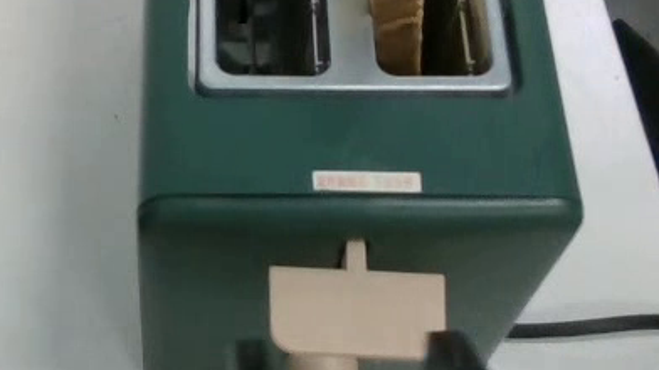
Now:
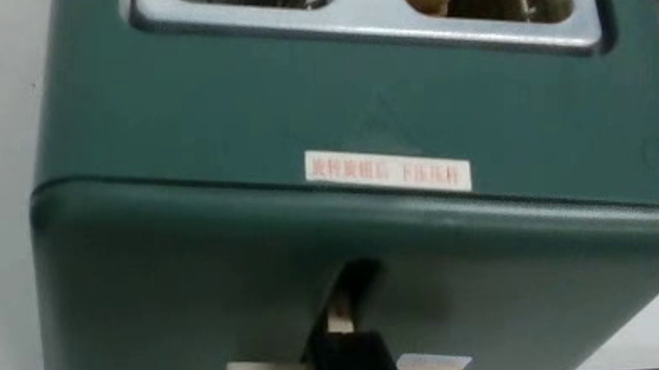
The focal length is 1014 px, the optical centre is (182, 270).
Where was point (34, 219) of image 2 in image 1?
[139, 225]
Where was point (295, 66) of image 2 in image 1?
[304, 115]
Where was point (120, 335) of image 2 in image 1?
[196, 299]
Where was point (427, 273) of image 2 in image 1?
[398, 246]
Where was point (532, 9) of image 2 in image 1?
[472, 60]
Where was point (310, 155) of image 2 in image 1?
[315, 173]
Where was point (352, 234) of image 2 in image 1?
[344, 223]
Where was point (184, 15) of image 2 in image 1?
[230, 84]
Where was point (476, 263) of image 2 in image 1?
[429, 238]
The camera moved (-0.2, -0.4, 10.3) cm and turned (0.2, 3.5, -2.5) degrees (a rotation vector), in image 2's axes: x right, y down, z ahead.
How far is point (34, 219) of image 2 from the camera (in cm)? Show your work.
Match in image 1: (139, 225)
Lens distortion: small
With the camera's turn undone = (139, 225) rotated by (-0.2, -3.5, 2.5) degrees = (79, 225)
Parallax in x = 79 − 34 = 45 px
Pixels from centre = 79 − 182 = -103 px
Depth = (focal length × move right − pixels from centre × move ahead) ÷ parallax = (1014 × (-0.2) − (-103) × 10.3) ÷ 45 = (-202.8 − (-1060.9)) ÷ 45 = 858.1 ÷ 45 = 19.1 cm
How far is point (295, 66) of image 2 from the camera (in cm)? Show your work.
Match in image 1: (304, 115)
Lens distortion: small
With the camera's turn undone = (304, 115) rotated by (-0.2, -3.5, 2.5) degrees = (248, 124)
Parallax in y = 124 − 66 = 58 px
Pixels from centre = 124 − 270 = -146 px
Depth = (focal length × move down − pixels from centre × move ahead) ÷ parallax = (1014 × (-0.4) − (-146) × 10.3) ÷ 58 = (-405.6 − (-1503.8)) ÷ 58 = 1098.2 ÷ 58 = 18.9 cm
